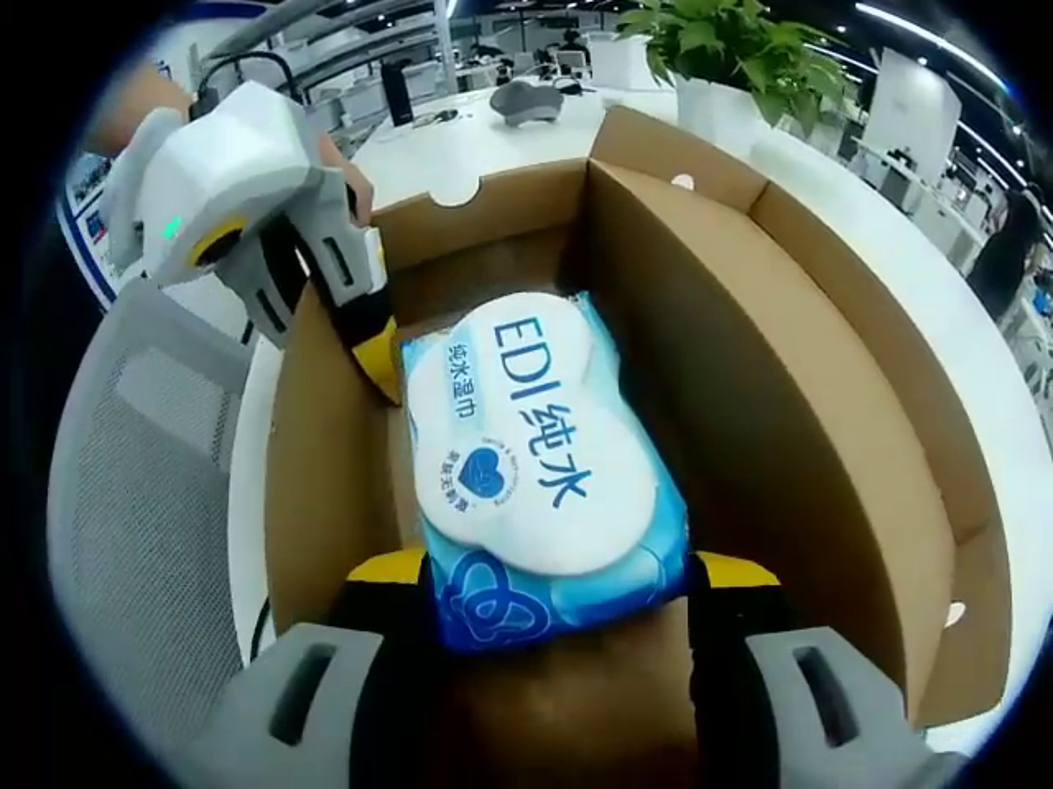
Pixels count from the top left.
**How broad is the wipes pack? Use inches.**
3.0

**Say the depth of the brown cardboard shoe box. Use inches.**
3.0

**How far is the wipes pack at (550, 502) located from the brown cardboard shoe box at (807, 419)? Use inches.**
3.0

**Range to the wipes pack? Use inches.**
3.8

